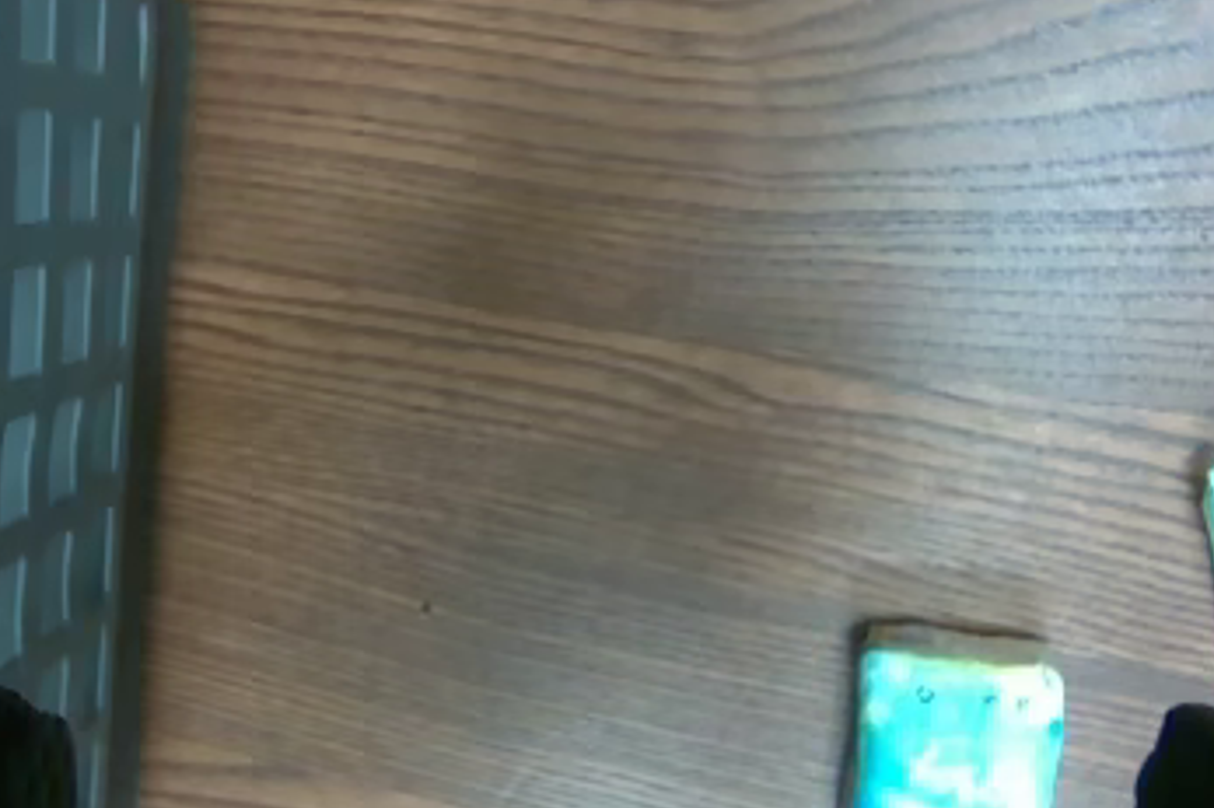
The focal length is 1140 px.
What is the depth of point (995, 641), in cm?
32.4
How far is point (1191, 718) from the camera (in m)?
0.090
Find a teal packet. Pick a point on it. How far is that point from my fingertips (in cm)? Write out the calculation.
Where the fingertips would meet: pixel (580, 758), depth ~ 9.5 cm
Teal packet: pixel (956, 743), depth ~ 30.5 cm
Ahead = object depth - fingertip depth = 30.5 - 9.5 = 21.0 cm
Right of the fingertips ~ 9.9 cm
Down from the fingertips ~ 7.1 cm
Distance = sqrt(ahead**2 + right**2 + down**2) = sqrt(21.0**2 + 9.9**2 + 7.1**2) = 24.3 cm
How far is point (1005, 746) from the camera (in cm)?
30.3
